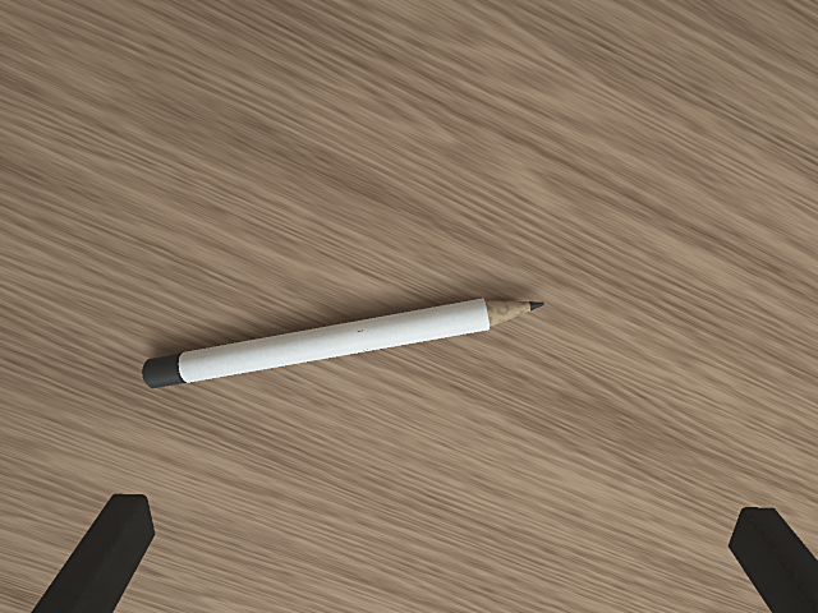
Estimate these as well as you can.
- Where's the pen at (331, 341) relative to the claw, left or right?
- Left.
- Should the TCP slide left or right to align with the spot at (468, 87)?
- Right.
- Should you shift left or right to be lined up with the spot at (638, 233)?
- Right.
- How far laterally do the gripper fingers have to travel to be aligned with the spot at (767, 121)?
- Right: 9.6 centimeters.
